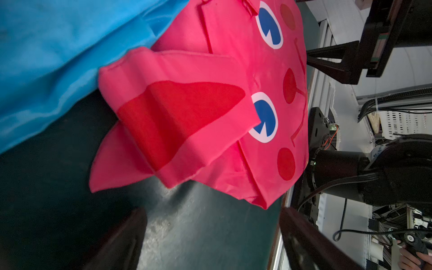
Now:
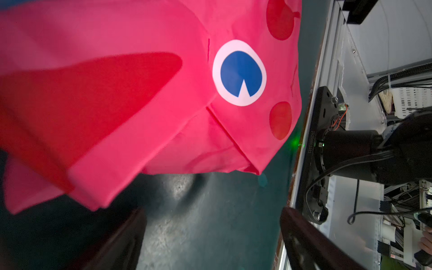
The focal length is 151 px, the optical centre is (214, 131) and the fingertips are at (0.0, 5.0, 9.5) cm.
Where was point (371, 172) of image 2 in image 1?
[358, 192]
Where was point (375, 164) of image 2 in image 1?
[361, 185]
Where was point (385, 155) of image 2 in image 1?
[371, 177]
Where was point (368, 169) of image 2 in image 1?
[356, 189]
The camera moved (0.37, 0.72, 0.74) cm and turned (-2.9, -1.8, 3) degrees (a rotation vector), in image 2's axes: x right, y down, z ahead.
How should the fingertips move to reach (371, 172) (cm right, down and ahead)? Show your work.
Same point in image 1: (358, 192)
Lens distortion: small
With the camera's turn undone = (358, 192) rotated by (2.9, 1.8, -3) degrees = (367, 177)
Shift in y = 177 − 172 = 5 px, too small to triangulate
Depth ≈ 18.3 cm
Right of the camera ≈ 19.0 cm
Down from the camera ≈ 4.6 cm
From the fingertips = (right, down, depth) − fingertips = (19.0, 4.6, 18.3) − (0.0, 5.0, 9.5) = (19.0, -0.4, 8.8) cm
If I closed now, would that point be between the fingertips? no
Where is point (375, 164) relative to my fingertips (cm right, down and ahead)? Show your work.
Same point in image 1: (361, 185)
Lens distortion: small
With the camera's turn undone = (361, 185) rotated by (2.9, 1.8, -3) degrees = (371, 170)
Shift in y = 170 − 164 = 6 px, too small to triangulate
Depth ≈ 17.8 cm
Right of the camera ≈ 19.0 cm
Down from the camera ≈ 3.6 cm
From the fingertips = (right, down, depth) − fingertips = (19.0, 3.6, 17.8) − (0.0, 5.0, 9.5) = (19.0, -1.4, 8.3) cm
If I closed now, would that point be between the fingertips? no
